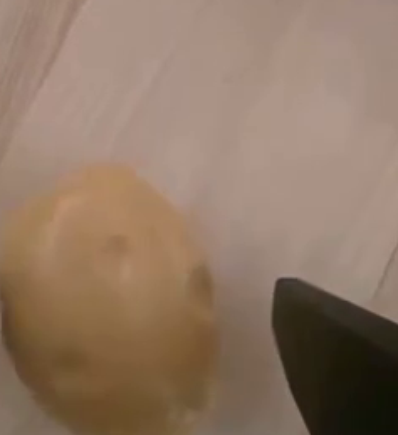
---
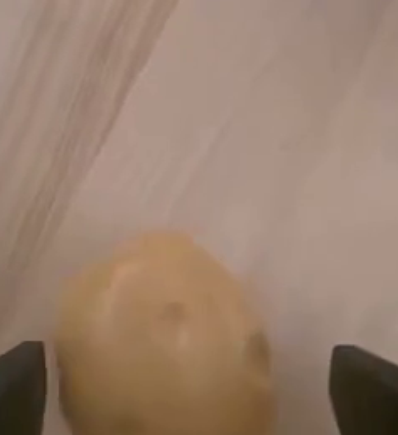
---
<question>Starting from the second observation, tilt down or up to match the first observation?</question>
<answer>down</answer>
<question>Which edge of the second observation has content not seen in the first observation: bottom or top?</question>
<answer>top</answer>
